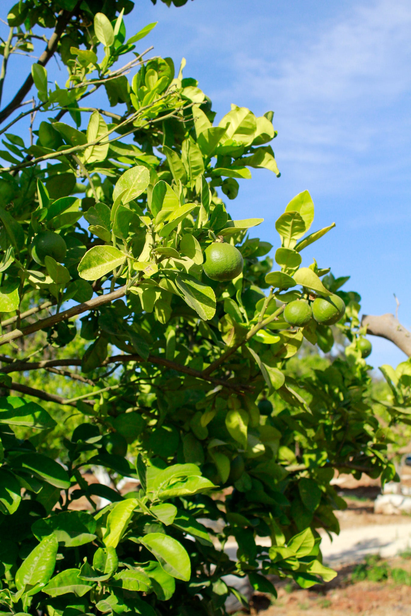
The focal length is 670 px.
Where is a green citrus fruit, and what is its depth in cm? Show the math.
Position in the image: (222, 262)
Edge pixels: (205, 250), (240, 273)
Span in the image = √((240 − 205)² + (273 − 250)²) = 42 px
Actual span ≈ 5.4 cm
Depth = focal length × actual span ÷ span in the image = 670 × 5.4 ÷ 42 = 86.1 cm
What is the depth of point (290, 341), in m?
1.105
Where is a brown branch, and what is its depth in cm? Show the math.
Position in the image: (241, 342)
Edge pixels: (202, 376), (284, 305)
Span in the image = √((284 − 202)² + (376 − 305)²) = 108 px
Actual span ≈ 17.0 cm
Depth = focal length × actual span ÷ span in the image = 670 × 17.0 ÷ 108 = 105.5 cm
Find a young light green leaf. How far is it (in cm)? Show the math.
Position in the image: (38, 563)
Edge pixels: (19, 589), (56, 537)
Span in the image = √((56 − 19)² + (589 − 537)²) = 64 px
Actual span ≈ 8.5 cm
Depth = focal length × actual span ÷ span in the image = 670 × 8.5 ÷ 64 = 89.0 cm
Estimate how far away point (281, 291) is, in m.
0.998
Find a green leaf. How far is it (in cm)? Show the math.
Position in the image: (67, 528)
Edge pixels: (31, 528), (95, 528)
Span in the image = 95 − 31 = 64 px
Actual span ≈ 9.1 cm
Depth = focal length × actual span ÷ span in the image = 670 × 9.1 ÷ 64 = 95.3 cm
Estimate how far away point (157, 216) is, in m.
0.840
